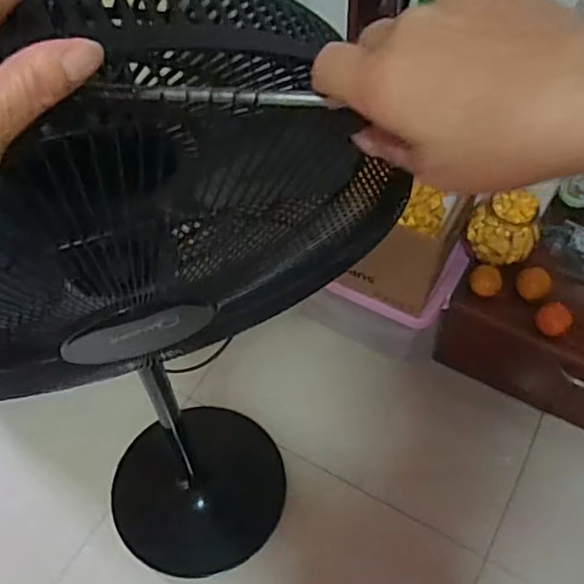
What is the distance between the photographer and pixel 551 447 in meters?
1.359

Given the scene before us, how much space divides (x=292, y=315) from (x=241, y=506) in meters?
0.476

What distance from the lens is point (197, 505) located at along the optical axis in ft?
4.288

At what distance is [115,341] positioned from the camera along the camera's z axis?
1.403 feet

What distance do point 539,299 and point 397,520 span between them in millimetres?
576

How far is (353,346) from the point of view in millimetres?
1516

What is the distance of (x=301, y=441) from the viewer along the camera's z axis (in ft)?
4.802

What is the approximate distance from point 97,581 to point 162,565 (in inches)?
5.32

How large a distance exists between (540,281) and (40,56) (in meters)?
1.170

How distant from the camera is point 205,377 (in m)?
1.471

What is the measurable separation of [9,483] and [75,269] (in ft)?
3.378

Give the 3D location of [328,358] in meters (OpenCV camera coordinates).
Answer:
(0.097, 0.180, 1.504)

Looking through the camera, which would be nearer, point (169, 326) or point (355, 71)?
point (355, 71)

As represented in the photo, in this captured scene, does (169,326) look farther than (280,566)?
No

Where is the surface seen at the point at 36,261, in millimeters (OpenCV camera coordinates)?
(-174, -17, 430)

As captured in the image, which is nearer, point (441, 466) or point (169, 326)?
point (169, 326)

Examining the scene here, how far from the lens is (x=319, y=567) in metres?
1.266

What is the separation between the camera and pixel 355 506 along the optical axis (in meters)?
1.300

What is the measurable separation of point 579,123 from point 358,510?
1.246 meters

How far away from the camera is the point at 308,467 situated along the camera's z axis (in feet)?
4.383

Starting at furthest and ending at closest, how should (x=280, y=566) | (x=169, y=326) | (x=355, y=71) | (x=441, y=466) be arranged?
1. (x=441, y=466)
2. (x=280, y=566)
3. (x=169, y=326)
4. (x=355, y=71)

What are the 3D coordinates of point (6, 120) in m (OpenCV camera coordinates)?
(-0.098, -0.057, 0.224)

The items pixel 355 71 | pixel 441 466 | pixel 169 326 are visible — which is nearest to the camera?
pixel 355 71
